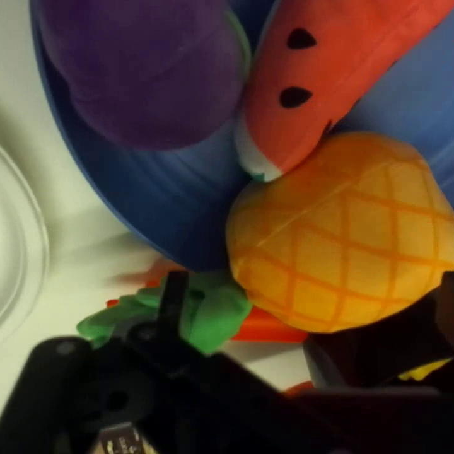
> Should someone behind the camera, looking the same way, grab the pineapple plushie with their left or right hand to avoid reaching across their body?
right
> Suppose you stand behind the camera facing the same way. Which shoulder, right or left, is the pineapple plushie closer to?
right
